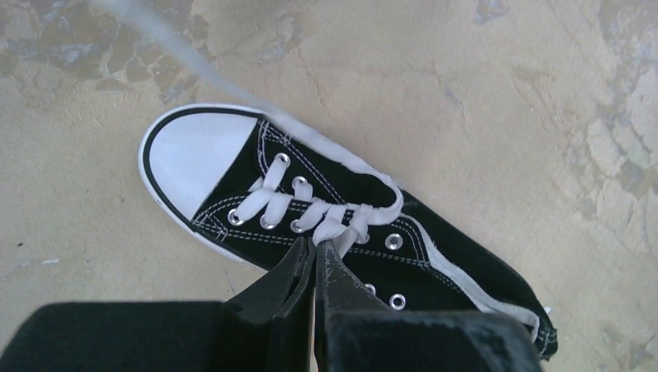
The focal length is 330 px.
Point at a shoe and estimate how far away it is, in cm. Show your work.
Location: (250, 178)
Endpoints: (139, 149), (514, 269)
Apparent size = √((514 - 139)² + (269 - 149)²) = 394 px
Actual size ≈ 22.3 cm
Depth = focal length · actual size / apparent size = 330 · 22.3 / 394 = 18.7 cm
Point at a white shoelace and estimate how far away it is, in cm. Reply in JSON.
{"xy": [264, 197], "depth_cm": 17.5}
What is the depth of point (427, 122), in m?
0.238
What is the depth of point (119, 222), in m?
0.207
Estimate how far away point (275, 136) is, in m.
0.192
